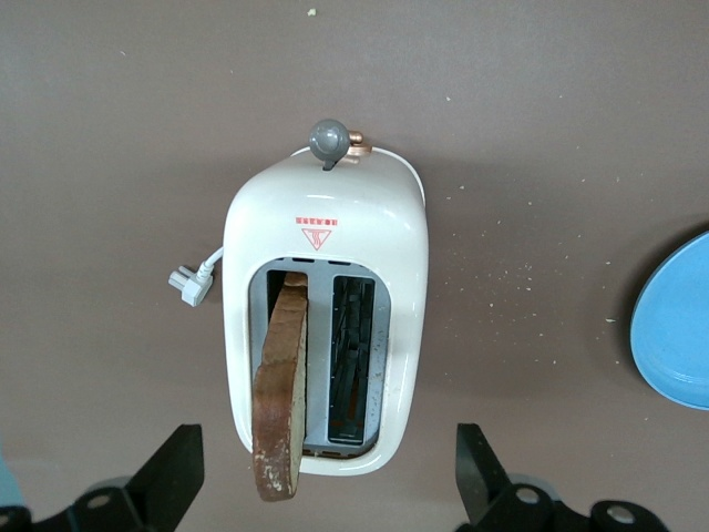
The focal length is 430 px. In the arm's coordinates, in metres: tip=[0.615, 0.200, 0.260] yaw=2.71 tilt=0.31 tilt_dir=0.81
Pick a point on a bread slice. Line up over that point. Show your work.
Bread slice: pixel (279, 382)
Spot straight below the gripper: (360, 297)
Offset right in the picture ≈ -0.034 m
Offset up in the picture ≈ -0.014 m
Picture right, in the arm's axes = (cos(yaw), sin(yaw)) = (cos(2.71), sin(2.71)) = (-0.908, 0.418)
Picture up, in the arm's axes = (-sin(yaw), cos(yaw)) = (-0.418, -0.908)
Move = offset right × picture right + offset up × picture up = -0.034 × (-0.908, 0.418) + (-0.014) × (-0.418, -0.908) = (0.037, -0.001) m
Target = tip + move = (0.615, 0.200) + (0.037, -0.001) = (0.652, 0.199) m
Length of the move = √(0.037² + (-0.001)²) = 0.037 m
Already lined up (within 0.02 m)? 0.037 ≥ 0.02, so no
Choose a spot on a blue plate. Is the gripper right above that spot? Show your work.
Blue plate: pixel (670, 316)
Spot straight below the gripper: (360, 297)
Offset right in the picture ≈ 0.283 m
Offset up in the picture ≈ -0.078 m
Picture right, in the arm's axes = (cos(yaw), sin(yaw)) = (cos(2.71), sin(2.71)) = (-0.908, 0.418)
Picture up, in the arm's axes = (-sin(yaw), cos(yaw)) = (-0.418, -0.908)
Move = offset right × picture right + offset up × picture up = 0.283 × (-0.908, 0.418) + (-0.078) × (-0.418, -0.908) = (-0.224, 0.189) m
Target = tip + move = (0.615, 0.200) + (-0.224, 0.189) = (0.391, 0.389) m
Length of the move = √((-0.224)² + 0.189²) = 0.293 m
Lined up (within 0.02 m)? 0.293 ≥ 0.02, so no
